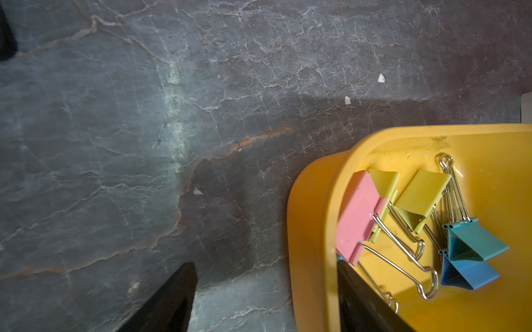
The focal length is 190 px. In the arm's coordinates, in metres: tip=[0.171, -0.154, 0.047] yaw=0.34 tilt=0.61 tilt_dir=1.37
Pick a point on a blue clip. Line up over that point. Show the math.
Blue clip: at (473, 244)
Where the gripper would land: (244, 241)
Error right in the picture ≈ 0.208 m
Error up in the picture ≈ -0.016 m
Picture right, in the arm's axes = (cos(yaw), sin(yaw)) = (cos(0.34), sin(0.34)) = (0.943, 0.333)
Picture up, in the arm's axes = (-sin(yaw), cos(yaw)) = (-0.333, 0.943)
Move = error right · picture right + error up · picture up = 0.208 · (0.943, 0.333) + (-0.016) · (-0.333, 0.943) = (0.201, 0.054) m
New position = tip + move = (0.171, -0.154) + (0.201, 0.054) = (0.372, -0.100) m
Length of the move = √(0.201² + 0.054²) = 0.208 m
Lined up before moving (within 0.02 m)? 0.208 ≥ 0.02, so no
